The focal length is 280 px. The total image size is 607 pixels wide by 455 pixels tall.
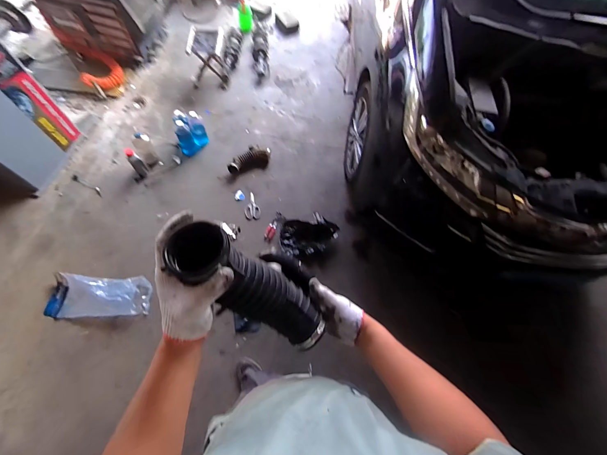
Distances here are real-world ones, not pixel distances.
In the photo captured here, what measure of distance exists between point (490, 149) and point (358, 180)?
63.9 centimetres

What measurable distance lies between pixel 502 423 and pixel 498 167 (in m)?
1.519

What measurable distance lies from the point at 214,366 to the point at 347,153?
60.16 inches

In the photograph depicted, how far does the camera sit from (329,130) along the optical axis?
2.070m

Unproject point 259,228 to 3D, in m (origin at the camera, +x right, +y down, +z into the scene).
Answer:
(-0.273, 0.008, 1.726)

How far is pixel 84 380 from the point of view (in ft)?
4.617

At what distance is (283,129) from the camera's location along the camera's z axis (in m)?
2.114

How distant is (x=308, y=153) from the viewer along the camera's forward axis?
1991 millimetres

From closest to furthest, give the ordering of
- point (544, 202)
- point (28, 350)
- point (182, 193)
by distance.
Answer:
point (544, 202) < point (28, 350) < point (182, 193)

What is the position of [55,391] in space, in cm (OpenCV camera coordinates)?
(-122.0, 80.9, 135.0)

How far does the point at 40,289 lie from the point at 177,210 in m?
0.812

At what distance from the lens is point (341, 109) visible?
7.004 feet

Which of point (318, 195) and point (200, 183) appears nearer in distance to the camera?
point (318, 195)

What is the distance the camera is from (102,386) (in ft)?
4.691

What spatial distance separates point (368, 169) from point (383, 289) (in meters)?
0.724

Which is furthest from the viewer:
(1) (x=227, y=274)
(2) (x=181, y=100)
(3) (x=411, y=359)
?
(2) (x=181, y=100)

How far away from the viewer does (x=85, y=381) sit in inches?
55.46

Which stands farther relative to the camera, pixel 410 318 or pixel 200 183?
pixel 200 183

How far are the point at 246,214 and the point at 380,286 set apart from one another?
36.89 inches

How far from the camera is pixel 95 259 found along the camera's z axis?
1.617 metres

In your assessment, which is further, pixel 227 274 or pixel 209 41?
pixel 209 41

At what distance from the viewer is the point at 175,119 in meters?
1.782

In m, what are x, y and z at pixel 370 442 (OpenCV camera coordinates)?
(0.070, 0.227, 0.294)
